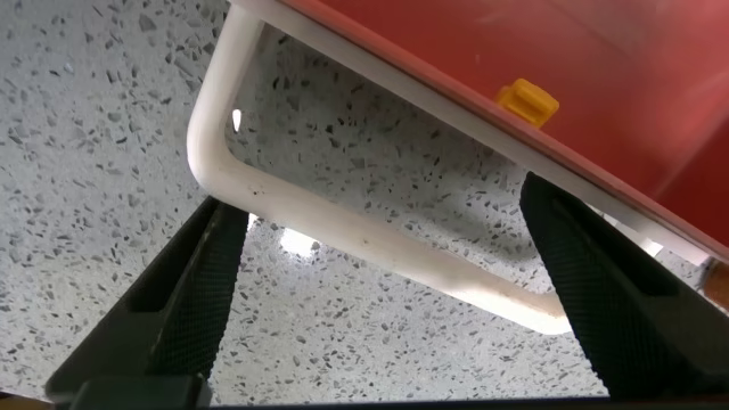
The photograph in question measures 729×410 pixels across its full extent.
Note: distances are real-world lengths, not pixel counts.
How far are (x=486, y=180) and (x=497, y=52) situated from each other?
0.156 feet

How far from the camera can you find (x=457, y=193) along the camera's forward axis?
147 mm

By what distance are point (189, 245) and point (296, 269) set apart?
0.071 m

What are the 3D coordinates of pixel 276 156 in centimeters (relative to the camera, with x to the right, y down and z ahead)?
(-2.9, -1.7, 13.3)

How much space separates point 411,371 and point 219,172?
0.137 metres

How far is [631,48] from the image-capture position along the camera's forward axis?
12.7 centimetres

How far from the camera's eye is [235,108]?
0.125 m

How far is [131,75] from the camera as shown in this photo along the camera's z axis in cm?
11.8

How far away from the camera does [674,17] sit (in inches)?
4.93

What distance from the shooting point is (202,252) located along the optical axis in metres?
0.082

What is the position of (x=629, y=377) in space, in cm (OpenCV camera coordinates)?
(5.5, 3.5, 7.4)

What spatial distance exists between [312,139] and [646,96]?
122 millimetres

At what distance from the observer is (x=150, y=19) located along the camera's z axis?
4.43 inches

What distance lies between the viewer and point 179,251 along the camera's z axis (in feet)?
0.272

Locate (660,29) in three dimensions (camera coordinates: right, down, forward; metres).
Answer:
(0.105, -0.060, 0.126)

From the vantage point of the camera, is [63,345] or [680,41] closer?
[680,41]

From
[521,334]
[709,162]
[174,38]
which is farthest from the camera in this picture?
[521,334]

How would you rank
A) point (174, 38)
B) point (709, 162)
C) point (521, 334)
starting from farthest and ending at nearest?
point (521, 334) → point (709, 162) → point (174, 38)

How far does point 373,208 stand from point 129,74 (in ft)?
0.312

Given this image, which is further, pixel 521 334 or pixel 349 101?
pixel 521 334

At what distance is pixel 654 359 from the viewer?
0.067 metres

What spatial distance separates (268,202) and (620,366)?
94 mm
